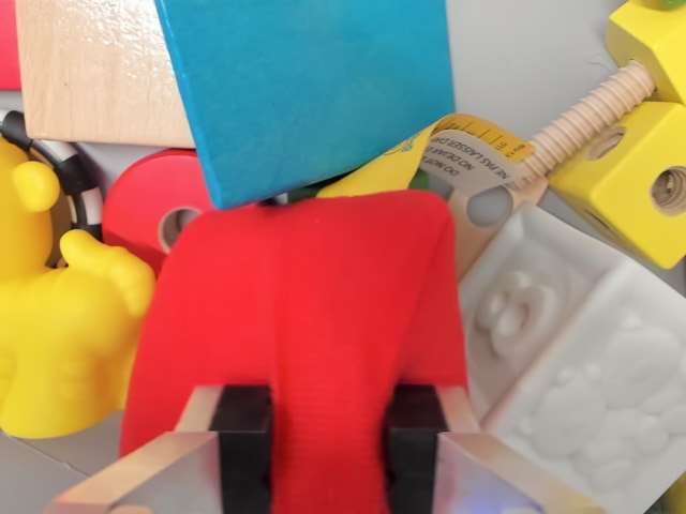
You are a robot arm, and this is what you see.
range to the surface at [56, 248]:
15.4 cm
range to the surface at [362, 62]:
13.2 cm
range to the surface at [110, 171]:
16.4 cm
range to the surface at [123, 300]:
14.1 cm
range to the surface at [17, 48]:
14.4 cm
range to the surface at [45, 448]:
16.5 cm
